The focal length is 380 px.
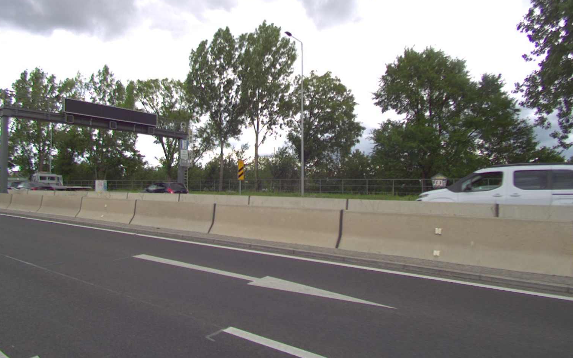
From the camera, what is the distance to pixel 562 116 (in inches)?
1055

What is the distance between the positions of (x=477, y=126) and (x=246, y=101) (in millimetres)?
19692

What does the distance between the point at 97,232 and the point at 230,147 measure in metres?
38.5

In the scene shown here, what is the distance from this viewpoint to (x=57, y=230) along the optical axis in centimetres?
1100

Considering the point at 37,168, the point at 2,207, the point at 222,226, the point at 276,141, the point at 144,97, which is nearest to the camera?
the point at 222,226

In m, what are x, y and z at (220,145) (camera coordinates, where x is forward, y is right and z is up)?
(47.22, -8.38, 4.16)

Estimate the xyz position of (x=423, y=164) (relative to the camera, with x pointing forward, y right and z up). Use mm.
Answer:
(28147, 9851, 1045)

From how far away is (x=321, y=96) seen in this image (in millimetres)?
32137

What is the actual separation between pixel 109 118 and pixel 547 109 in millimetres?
33414

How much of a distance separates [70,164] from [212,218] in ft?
193

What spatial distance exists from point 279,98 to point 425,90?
13.2 metres

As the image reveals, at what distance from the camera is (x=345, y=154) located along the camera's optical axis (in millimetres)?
34653

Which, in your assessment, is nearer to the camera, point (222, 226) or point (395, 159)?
point (222, 226)

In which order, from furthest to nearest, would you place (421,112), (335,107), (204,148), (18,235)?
(204,148), (335,107), (421,112), (18,235)

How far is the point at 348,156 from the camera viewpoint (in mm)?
35049

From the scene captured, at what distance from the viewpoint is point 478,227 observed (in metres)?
6.13

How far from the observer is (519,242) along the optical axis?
5812 millimetres

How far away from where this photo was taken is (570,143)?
95.5 feet

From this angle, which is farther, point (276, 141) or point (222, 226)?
point (276, 141)

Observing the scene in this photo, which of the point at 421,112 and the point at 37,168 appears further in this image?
the point at 37,168

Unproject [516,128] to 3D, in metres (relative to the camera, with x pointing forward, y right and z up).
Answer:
(29.34, 16.92, 3.62)

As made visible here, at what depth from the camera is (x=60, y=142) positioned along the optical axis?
5759cm

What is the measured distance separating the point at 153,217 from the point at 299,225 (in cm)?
505
